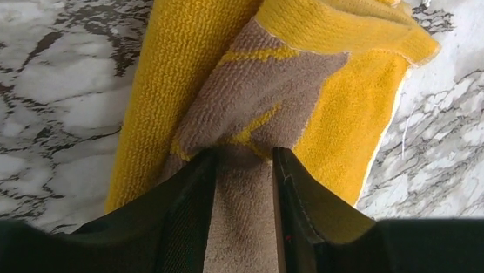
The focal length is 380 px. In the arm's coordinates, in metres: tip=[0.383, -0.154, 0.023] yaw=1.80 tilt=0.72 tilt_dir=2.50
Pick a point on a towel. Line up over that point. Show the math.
Towel: at (284, 44)
Where the gripper would land: (242, 155)
Error right in the image ≈ 0.005 m
Error up in the image ≈ 0.047 m
Image right, in the arm's axes = (cos(yaw), sin(yaw)) = (cos(1.80), sin(1.80)) = (-0.227, 0.974)
Image up, in the arm's axes = (-sin(yaw), cos(yaw)) = (-0.974, -0.227)
Move = error right * image right + error up * image up = 0.005 * (-0.227, 0.974) + 0.047 * (-0.974, -0.227) = (-0.047, -0.006) m
Goal = tip + move = (0.383, -0.154) + (-0.047, -0.006) = (0.336, -0.160) m
Distance to move = sqrt((-0.047)^2 + (-0.006)^2) = 0.047 m
Already lined up (within 0.02 m)? 0.047 >= 0.02, so no
